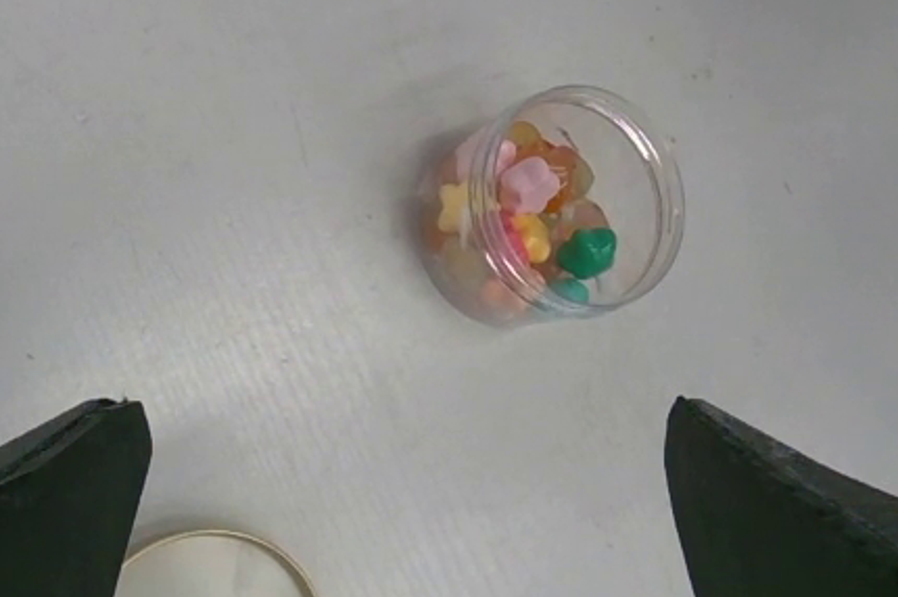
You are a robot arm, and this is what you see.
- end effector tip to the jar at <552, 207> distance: 20 cm
